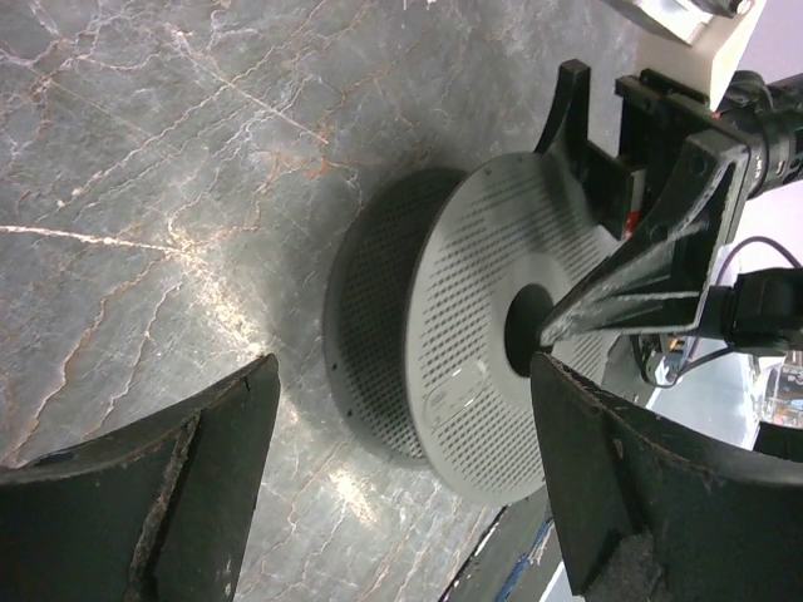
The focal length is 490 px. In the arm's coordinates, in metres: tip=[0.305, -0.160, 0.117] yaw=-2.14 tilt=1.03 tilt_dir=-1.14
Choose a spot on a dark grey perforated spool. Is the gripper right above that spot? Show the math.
Dark grey perforated spool: pixel (378, 256)
Spot straight below the gripper: (247, 333)
Gap right in the image ≈ 0.080 m
Gap up in the image ≈ 0.038 m
Image right, in the arm's axes = (cos(yaw), sin(yaw)) = (cos(-2.14), sin(-2.14)) = (-0.539, -0.842)
Image up, in the arm's axes = (-sin(yaw), cos(yaw)) = (0.842, -0.539)
Move = gap right × image right + gap up × image up = 0.080 × (-0.539, -0.842) + 0.038 × (0.842, -0.539) = (-0.011, -0.088) m
New position = tip + move = (0.305, -0.160) + (-0.011, -0.088) = (0.294, -0.248) m
Length of the move = √((-0.011)² + (-0.088)²) = 0.089 m
Lined up (within 0.02 m)? 0.089 ≥ 0.02, so no
